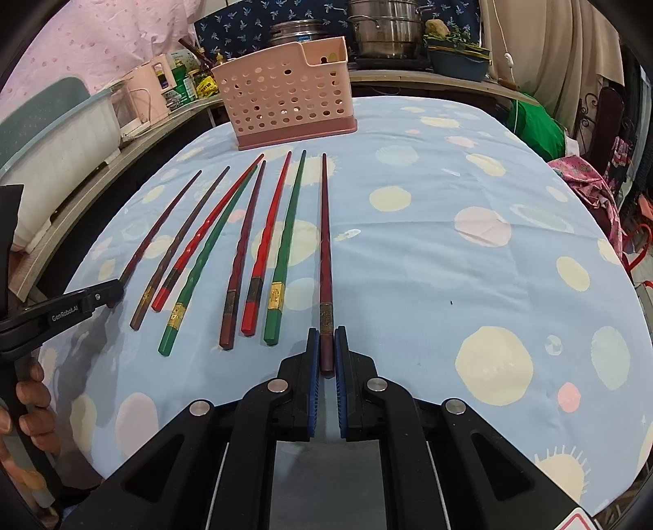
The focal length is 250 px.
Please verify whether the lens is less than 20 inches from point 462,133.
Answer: Yes.
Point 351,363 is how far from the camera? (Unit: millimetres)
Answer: 86
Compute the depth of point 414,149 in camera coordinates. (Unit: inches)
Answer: 9.9
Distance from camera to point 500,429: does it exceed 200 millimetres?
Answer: No.
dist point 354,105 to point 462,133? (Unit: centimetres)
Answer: 23.0
